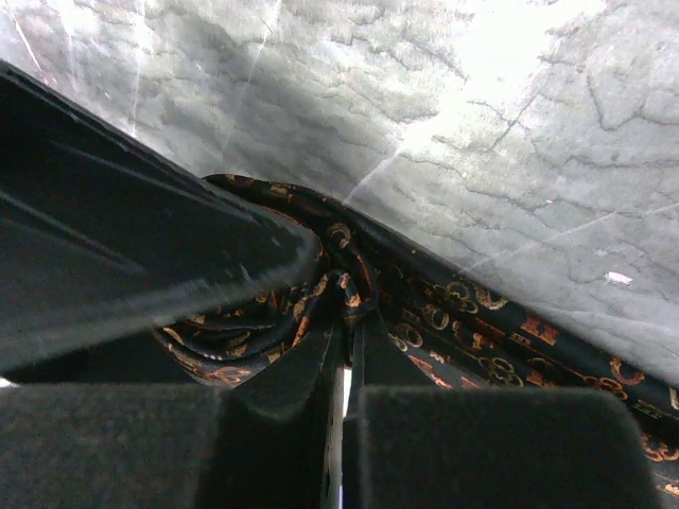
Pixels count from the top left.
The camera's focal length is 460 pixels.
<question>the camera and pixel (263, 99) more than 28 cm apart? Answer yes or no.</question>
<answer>No.</answer>
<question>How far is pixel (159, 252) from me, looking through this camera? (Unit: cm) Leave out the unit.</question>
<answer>10.1</answer>
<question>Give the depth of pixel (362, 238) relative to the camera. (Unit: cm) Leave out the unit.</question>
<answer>13.0</answer>
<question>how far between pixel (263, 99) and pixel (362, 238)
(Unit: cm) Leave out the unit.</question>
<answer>4.5</answer>
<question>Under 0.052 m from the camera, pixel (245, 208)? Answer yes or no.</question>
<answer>No.</answer>
